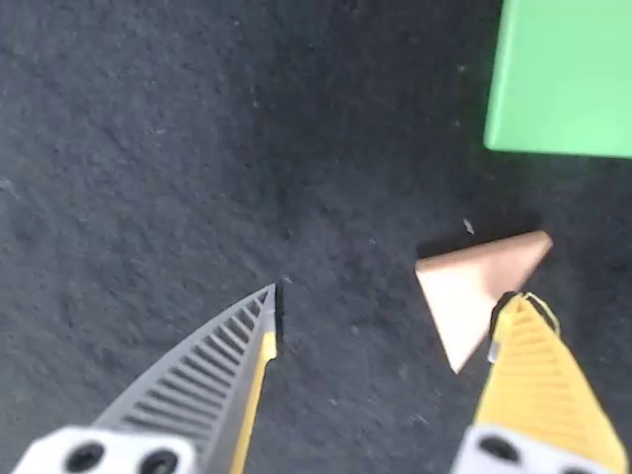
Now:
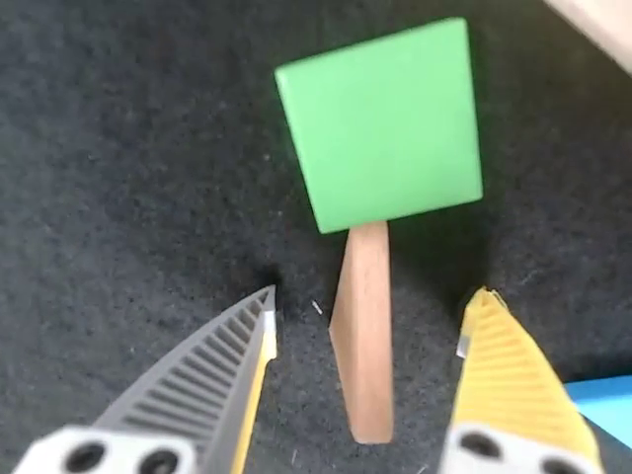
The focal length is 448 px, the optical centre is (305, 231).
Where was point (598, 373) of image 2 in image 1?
out of view
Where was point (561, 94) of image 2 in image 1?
out of view
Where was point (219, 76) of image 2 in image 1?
out of view
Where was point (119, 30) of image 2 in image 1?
out of view
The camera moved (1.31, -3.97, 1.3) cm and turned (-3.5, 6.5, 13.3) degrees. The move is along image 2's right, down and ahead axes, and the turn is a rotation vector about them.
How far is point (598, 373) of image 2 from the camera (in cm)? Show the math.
Match in image 1: out of view, so can't triangulate
Estimated depth ≈ 12.4 cm
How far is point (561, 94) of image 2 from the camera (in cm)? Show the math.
Match in image 1: out of view, so can't triangulate
Estimated depth ≈ 9.3 cm
